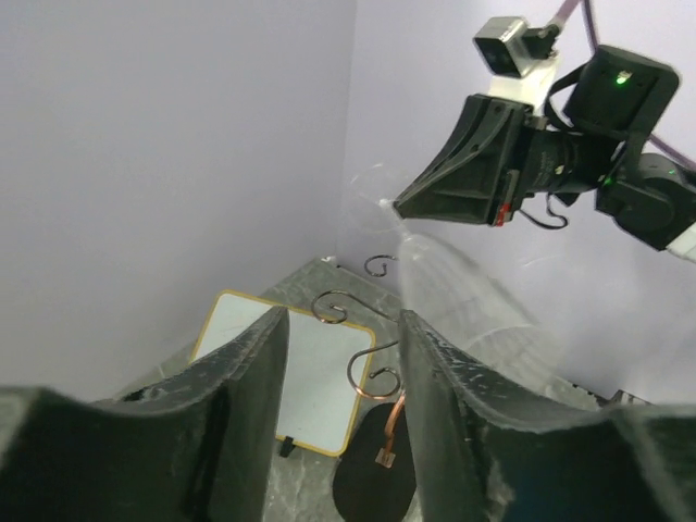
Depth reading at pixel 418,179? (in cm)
36.0
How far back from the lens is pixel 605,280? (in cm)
76.9
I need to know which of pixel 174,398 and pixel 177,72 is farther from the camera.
pixel 177,72
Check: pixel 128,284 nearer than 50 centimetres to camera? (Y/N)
N
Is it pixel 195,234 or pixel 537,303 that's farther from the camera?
pixel 537,303
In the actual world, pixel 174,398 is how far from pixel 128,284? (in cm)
68.5
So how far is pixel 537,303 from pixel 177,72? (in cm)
77.1
